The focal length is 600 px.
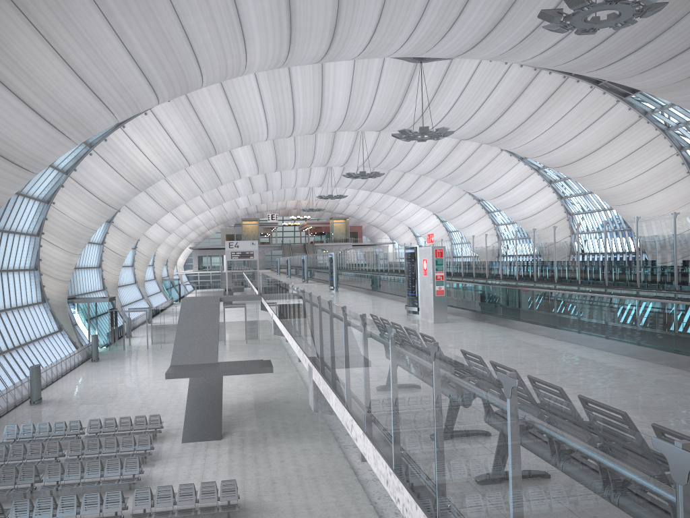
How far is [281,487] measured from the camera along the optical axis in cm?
1732

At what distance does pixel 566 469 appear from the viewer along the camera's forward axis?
80.8 inches

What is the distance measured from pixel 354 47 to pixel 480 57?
8.10 meters

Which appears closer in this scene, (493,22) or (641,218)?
(641,218)

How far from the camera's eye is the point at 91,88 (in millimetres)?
23048

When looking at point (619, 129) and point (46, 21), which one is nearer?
point (46, 21)

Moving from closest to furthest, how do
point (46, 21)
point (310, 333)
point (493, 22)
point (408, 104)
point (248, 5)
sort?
point (310, 333), point (46, 21), point (248, 5), point (493, 22), point (408, 104)

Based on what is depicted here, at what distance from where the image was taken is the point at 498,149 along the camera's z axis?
60456 mm

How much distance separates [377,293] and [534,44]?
49.5ft

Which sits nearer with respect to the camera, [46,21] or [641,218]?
[641,218]

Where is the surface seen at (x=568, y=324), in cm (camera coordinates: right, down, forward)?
(399, 116, 1068)

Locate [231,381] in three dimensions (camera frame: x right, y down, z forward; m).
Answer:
(-6.26, 6.75, 32.96)

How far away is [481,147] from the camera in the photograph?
60.5m

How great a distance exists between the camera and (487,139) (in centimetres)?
4912

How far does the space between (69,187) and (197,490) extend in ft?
89.3

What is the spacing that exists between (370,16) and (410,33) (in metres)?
2.89

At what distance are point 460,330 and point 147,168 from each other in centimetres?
3371

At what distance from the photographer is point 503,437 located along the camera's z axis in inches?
99.8

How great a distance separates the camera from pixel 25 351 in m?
34.5

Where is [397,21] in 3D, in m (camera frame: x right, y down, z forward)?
(2.28, -10.32, 26.05)

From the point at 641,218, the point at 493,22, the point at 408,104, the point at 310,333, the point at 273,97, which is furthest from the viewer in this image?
the point at 408,104

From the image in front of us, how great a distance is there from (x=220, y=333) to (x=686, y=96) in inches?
1399

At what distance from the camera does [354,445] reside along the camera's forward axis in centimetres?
2133
